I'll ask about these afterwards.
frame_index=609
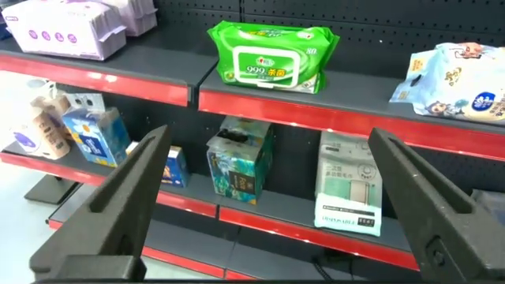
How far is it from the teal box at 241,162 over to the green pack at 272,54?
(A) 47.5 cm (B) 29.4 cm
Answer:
B
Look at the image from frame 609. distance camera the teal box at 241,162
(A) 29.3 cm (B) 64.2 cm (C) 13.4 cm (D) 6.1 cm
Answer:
B
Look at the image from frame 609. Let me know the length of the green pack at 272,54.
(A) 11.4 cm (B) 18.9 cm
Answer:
B
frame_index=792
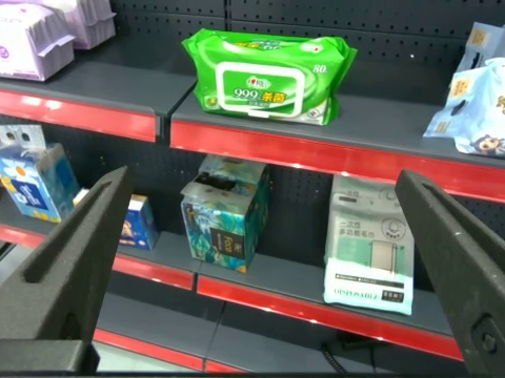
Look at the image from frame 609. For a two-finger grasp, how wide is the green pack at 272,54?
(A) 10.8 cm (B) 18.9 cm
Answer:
A
